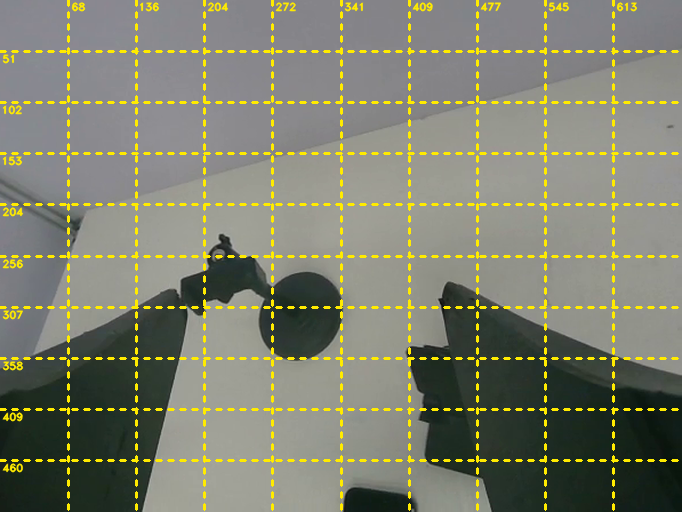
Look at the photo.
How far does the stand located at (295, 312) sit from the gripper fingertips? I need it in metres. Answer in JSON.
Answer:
{"estimate_m": 0.40}
